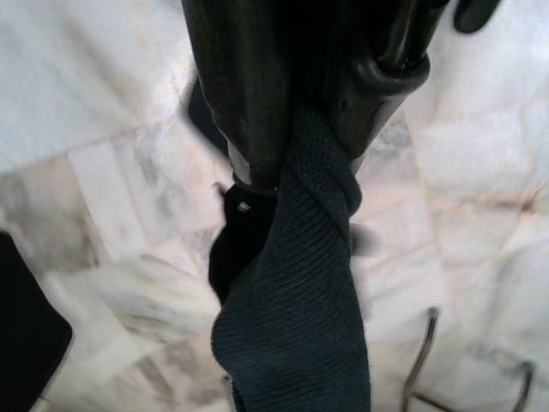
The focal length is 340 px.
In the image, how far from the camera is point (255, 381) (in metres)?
0.086

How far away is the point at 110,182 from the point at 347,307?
0.858 meters

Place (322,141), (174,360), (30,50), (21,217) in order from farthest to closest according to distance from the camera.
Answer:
1. (174,360)
2. (21,217)
3. (30,50)
4. (322,141)

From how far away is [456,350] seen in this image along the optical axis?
1.055 metres

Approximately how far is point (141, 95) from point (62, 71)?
0.553 ft

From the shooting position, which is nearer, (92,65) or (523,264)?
(92,65)

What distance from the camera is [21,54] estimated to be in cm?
69.8

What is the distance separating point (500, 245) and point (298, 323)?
1003 mm

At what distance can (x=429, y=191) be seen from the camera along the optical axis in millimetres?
818

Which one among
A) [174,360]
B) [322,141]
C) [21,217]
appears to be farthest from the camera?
[174,360]

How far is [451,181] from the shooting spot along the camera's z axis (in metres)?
0.806

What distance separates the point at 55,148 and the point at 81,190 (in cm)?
11.4

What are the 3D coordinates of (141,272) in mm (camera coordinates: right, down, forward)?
(-374, 169, 946)

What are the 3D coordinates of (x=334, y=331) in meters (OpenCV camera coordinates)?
(0.014, 0.028, 0.079)

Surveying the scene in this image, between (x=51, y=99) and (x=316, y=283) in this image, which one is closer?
(x=316, y=283)

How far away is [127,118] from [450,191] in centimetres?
77.1

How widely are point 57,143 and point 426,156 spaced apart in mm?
851

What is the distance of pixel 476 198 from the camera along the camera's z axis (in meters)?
0.825

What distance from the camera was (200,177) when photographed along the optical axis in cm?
81.2

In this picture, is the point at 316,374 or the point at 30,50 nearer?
the point at 316,374

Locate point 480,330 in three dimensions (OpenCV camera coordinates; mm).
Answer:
(620, 356, 1017)

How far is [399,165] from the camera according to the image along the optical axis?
2.579ft

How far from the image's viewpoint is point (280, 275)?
0.075m
